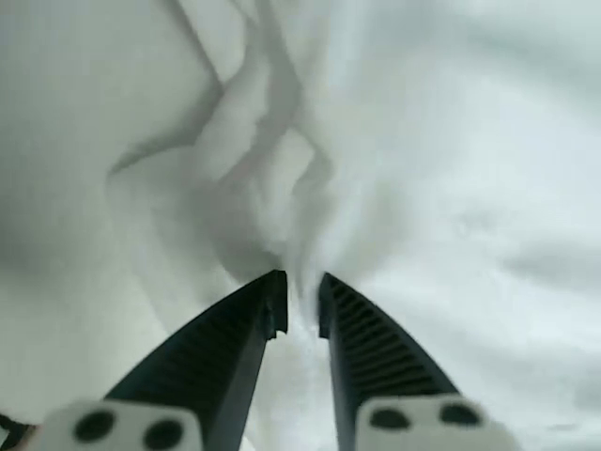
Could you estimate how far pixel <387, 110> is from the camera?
11.2 cm
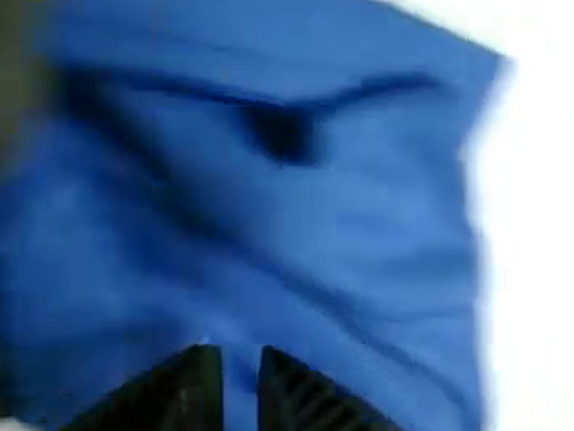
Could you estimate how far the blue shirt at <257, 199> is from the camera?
11.9 cm
